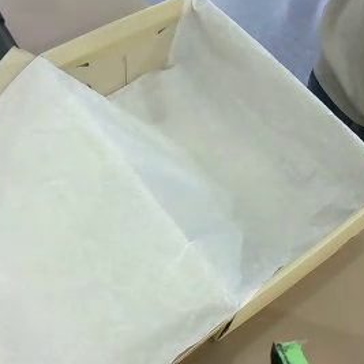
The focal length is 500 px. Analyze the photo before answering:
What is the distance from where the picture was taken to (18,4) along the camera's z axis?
726 mm

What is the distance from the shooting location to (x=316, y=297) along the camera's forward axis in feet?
1.55

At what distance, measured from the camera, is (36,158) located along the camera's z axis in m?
0.42

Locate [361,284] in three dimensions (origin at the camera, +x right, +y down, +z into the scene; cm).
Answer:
(18.5, 10.1, 47.8)

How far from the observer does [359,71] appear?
55.7 centimetres

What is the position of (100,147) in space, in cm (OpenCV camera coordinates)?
(-6.5, -2.8, 39.3)

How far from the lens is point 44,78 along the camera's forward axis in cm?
41.7

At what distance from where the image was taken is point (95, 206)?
38.7 cm

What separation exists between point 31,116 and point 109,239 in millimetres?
135

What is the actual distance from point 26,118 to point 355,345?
37.6cm

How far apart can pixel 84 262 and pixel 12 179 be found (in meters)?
0.11

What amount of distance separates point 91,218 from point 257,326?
0.20m

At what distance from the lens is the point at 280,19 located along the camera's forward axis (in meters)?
1.85

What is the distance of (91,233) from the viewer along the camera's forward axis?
386 millimetres

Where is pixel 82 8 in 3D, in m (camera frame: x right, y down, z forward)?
(-0.144, -0.260, 0.703)

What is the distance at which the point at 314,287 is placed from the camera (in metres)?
0.48
